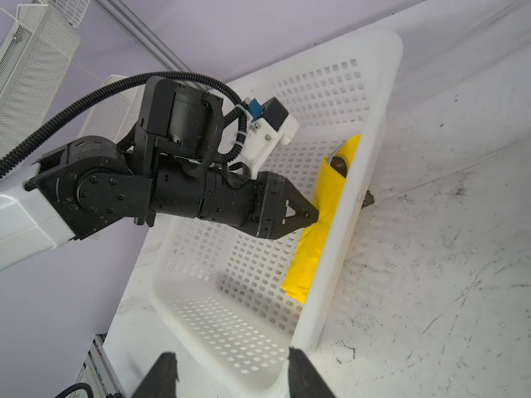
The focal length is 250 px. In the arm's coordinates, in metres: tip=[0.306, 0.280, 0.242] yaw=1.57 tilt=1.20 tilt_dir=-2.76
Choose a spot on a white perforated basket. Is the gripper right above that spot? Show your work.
White perforated basket: pixel (221, 301)
Where the gripper would land: (394, 380)
Error right in the image ≈ -0.211 m
Error up in the image ≈ 0.107 m
Image right, in the arm's axes = (cos(yaw), sin(yaw)) = (cos(1.57), sin(1.57)) = (0.001, 1.000)
Image up, in the arm's axes = (-sin(yaw), cos(yaw)) = (-1.000, 0.001)
Move = error right * image right + error up * image up = -0.211 * (0.001, 1.000) + 0.107 * (-1.000, 0.001) = (-0.107, -0.211) m
New position = tip + move = (0.306, 0.280) + (-0.107, -0.211) = (0.199, 0.069) m
Distance to move = sqrt((-0.107)^2 + (-0.211)^2) = 0.237 m
Lined up (within 0.02 m)? 0.237 >= 0.02, so no
